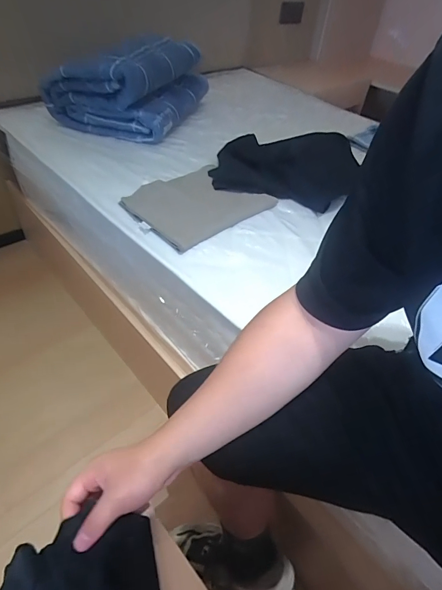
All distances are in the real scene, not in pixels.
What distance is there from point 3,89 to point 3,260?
56.7 centimetres

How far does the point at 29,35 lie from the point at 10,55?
0.14 metres

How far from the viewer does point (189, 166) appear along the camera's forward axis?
94.5 cm

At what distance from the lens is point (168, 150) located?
1023 millimetres

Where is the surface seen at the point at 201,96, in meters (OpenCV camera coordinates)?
(-0.067, -0.674, 1.232)

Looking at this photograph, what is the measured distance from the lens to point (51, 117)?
3.383ft

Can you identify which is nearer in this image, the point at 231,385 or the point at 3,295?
the point at 231,385

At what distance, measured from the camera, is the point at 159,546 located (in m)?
0.38

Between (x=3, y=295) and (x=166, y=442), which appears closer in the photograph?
(x=166, y=442)

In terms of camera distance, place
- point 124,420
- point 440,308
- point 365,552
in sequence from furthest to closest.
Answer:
point 124,420, point 365,552, point 440,308

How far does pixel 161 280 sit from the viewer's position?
2.436 ft

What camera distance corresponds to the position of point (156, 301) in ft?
2.63

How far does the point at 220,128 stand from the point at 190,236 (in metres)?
0.62

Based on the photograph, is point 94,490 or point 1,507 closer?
point 94,490

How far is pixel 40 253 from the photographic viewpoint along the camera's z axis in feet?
4.41

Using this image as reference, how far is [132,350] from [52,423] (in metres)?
0.28

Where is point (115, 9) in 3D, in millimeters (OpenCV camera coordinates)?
(-155, -418, 530)

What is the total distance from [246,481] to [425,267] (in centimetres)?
36.4

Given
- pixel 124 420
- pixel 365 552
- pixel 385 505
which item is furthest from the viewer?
pixel 124 420

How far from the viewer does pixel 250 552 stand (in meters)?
0.66

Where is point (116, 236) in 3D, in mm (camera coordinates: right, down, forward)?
(-228, -126, 787)

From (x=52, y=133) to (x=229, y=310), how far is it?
2.562 ft

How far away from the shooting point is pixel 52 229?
1.08m
